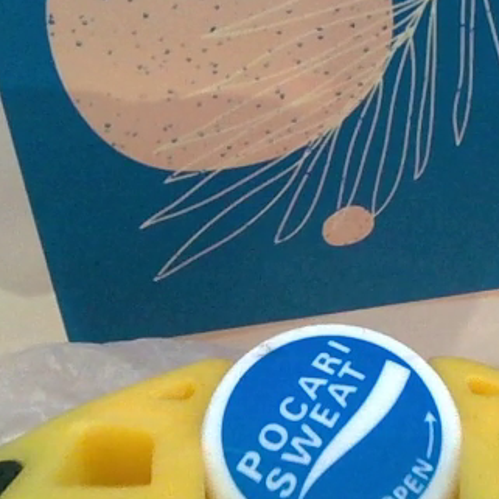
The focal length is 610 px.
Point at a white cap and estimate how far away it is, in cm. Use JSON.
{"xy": [331, 429], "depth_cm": 7.0}
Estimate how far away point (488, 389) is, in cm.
8.0
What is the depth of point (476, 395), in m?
0.079
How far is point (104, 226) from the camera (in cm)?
36.0
